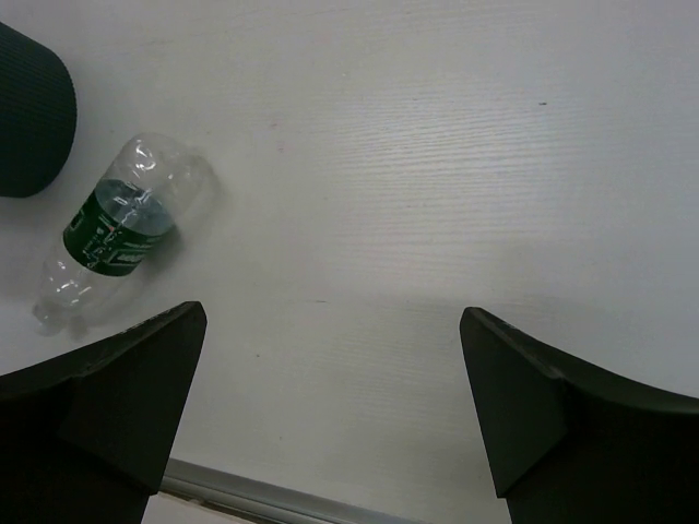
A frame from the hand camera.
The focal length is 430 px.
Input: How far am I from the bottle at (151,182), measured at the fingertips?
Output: about 27.8 centimeters
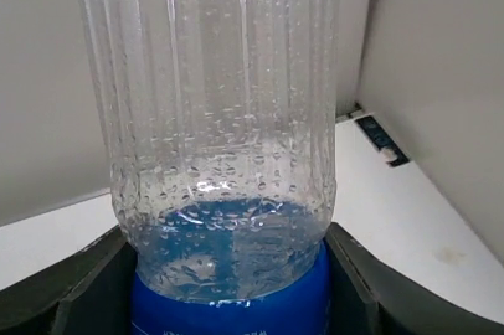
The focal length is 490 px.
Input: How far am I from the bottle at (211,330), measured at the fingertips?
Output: about 5.0 centimeters
